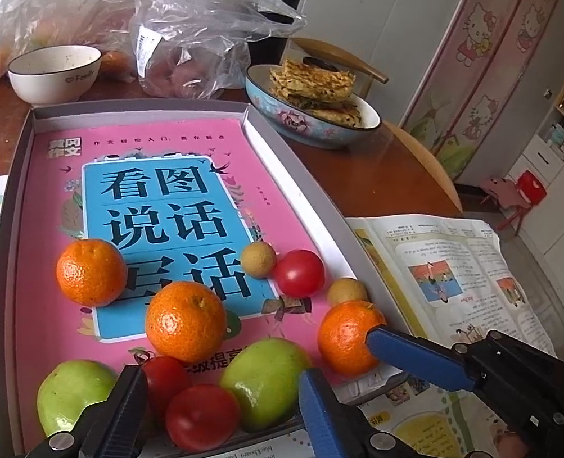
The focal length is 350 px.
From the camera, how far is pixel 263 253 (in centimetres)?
21.6

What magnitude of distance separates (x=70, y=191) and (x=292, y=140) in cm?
26.3

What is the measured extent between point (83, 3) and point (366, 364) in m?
0.485

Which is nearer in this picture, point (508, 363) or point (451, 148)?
point (508, 363)

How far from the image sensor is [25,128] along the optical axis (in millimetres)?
225

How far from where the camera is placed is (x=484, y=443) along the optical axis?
0.202 metres

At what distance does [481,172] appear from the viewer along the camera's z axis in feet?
7.636

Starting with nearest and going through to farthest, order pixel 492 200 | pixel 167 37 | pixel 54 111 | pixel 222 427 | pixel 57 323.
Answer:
pixel 222 427 → pixel 57 323 → pixel 54 111 → pixel 167 37 → pixel 492 200

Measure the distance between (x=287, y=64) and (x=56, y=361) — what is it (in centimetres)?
41.2

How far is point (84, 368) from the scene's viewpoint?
4.38 inches

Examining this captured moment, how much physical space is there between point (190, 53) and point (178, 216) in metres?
0.228

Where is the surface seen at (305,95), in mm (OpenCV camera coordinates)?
(31, -152, 375)

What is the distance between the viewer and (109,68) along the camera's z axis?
39.0 cm

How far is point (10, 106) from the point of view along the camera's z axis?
310 mm

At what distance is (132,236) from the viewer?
215mm

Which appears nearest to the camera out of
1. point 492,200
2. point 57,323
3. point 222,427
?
point 222,427

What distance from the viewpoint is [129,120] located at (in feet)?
1.007

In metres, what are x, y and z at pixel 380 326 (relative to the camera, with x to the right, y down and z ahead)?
(0.050, 0.047, 0.163)

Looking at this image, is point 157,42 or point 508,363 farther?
point 157,42

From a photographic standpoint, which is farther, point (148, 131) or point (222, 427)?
point (148, 131)

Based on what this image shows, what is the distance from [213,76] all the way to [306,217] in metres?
0.233

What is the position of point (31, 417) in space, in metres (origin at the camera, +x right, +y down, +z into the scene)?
(-0.117, 0.087, 0.114)

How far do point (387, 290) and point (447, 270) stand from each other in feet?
0.512
